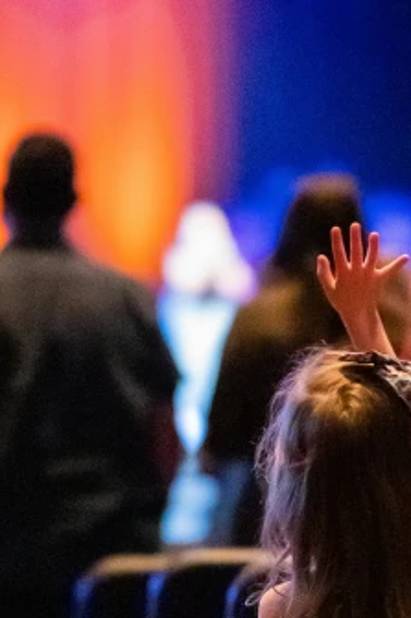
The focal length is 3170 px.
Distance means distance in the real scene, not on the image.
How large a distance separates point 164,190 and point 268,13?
1104mm

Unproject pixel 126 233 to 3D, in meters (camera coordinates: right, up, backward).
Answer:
(-0.42, 0.41, -17.02)

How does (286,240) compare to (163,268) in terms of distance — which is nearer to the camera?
(286,240)

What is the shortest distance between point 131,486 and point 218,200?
1087cm

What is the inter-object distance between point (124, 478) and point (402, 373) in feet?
9.55

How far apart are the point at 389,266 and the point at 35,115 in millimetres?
13417

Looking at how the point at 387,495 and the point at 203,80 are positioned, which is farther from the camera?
the point at 203,80

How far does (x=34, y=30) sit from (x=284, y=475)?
46.0ft

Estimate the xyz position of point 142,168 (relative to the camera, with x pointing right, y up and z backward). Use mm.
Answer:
(-337, 753, -17058)

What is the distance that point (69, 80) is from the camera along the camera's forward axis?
56.1ft

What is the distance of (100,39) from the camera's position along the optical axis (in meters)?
17.0

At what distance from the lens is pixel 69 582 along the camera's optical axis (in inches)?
230

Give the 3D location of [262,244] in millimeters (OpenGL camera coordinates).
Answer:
(298, 336, -16518)

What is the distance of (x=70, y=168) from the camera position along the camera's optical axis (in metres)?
5.99

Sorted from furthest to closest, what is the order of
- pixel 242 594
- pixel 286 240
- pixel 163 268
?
pixel 163 268 > pixel 286 240 > pixel 242 594

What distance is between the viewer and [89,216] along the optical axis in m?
17.0

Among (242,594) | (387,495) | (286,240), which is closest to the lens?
(387,495)

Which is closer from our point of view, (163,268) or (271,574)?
(271,574)

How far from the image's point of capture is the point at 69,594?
5855 mm

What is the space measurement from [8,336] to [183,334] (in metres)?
10.5

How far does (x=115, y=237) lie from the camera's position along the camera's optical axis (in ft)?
55.8

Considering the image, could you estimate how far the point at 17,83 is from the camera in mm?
16994

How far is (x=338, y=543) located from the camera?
3.06 metres
